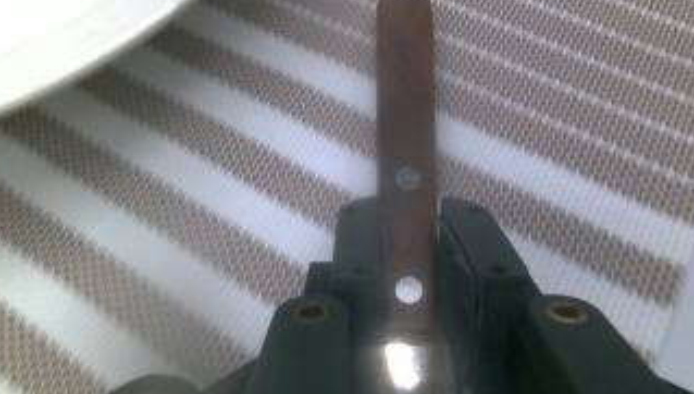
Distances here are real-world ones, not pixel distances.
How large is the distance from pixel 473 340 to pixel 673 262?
66 millimetres

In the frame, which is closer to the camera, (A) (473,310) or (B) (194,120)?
(A) (473,310)

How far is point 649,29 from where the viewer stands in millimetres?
135

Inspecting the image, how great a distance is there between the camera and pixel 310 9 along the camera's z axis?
0.15m

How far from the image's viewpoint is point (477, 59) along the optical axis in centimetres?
13.5

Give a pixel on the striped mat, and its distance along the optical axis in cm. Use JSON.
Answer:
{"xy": [579, 88], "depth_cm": 12.8}

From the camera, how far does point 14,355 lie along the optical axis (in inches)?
4.31

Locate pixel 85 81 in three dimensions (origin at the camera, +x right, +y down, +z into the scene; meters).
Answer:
(-0.077, -0.034, 0.143)

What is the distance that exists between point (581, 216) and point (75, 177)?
130mm

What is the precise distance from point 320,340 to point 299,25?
111 millimetres

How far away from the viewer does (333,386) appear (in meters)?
0.05

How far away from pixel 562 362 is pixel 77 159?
0.420 ft

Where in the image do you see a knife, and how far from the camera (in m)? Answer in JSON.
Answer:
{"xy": [405, 153], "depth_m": 0.094}

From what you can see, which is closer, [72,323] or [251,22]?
[72,323]

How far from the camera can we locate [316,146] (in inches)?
4.98

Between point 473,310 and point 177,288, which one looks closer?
point 473,310

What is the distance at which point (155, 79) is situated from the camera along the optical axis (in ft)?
0.46

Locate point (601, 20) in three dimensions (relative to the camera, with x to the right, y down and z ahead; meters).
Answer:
(0.076, -0.052, 0.138)

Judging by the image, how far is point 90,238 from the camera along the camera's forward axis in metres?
0.12
